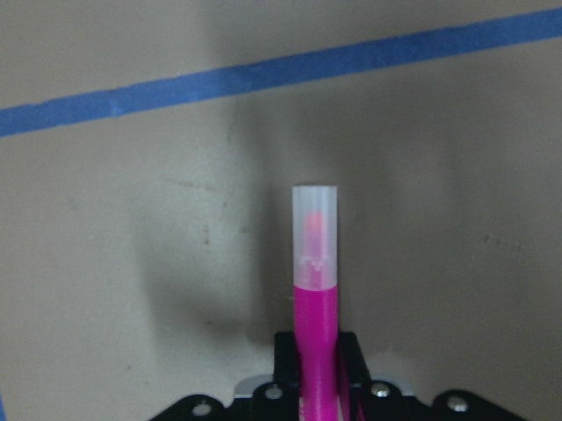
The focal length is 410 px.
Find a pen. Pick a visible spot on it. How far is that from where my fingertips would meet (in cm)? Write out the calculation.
Where the fingertips would meet: at (314, 357), depth: about 16.0 cm
Pen: at (314, 208), depth: about 14.4 cm
Ahead = object depth - fingertip depth = 14.4 - 16.0 = -1.6 cm
Right of the fingertips: about -0.1 cm
Down from the fingertips: about -5.9 cm
Straight-line distance = sqrt(ahead^2 + right^2 + down^2) = sqrt((-1.6)^2 + (-0.1)^2 + (-5.9)^2) = 6.1 cm
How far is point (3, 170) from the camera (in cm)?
15.1
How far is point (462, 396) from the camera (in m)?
0.106
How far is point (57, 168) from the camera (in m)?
0.151
